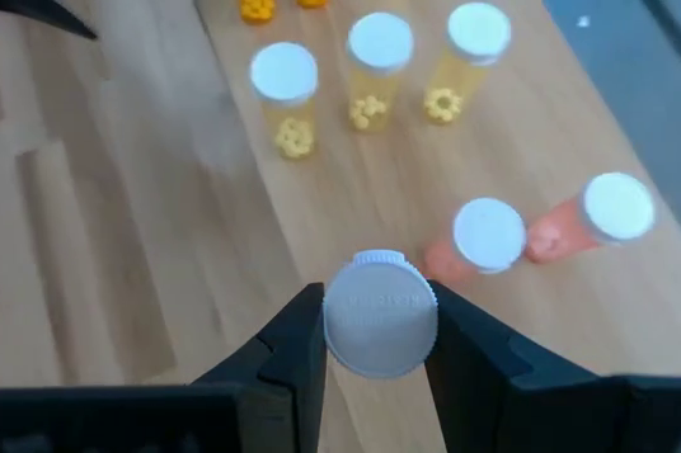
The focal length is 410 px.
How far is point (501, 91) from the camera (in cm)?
23.6
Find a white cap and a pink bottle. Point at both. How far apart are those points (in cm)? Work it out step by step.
White cap: at (380, 305), depth ≈ 8.9 cm
Pink bottle: at (605, 217), depth ≈ 15.0 cm
Difference in the image plane ≈ 9.2 cm
Depth difference = 15.0 - 8.9 = 6.1 cm
Straight-line distance = √(difference in the image plane² + depth difference²) = √(9.2² + 6.1²) = 11.0 cm
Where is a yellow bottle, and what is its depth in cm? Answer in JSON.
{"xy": [478, 26], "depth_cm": 17.1}
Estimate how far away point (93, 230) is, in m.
0.35
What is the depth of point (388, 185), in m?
0.22
